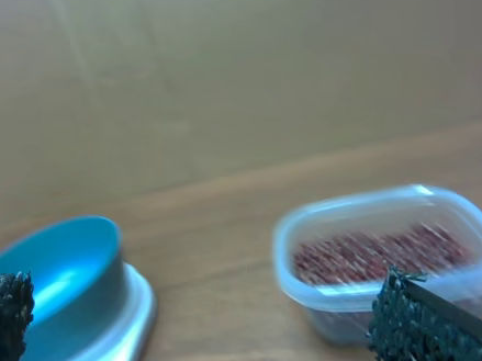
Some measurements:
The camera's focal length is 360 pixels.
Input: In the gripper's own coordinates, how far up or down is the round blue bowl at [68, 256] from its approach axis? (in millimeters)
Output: 201 millimeters down
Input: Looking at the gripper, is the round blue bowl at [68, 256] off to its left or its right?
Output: left
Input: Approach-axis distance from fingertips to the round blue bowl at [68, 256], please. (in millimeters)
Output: 258 millimeters
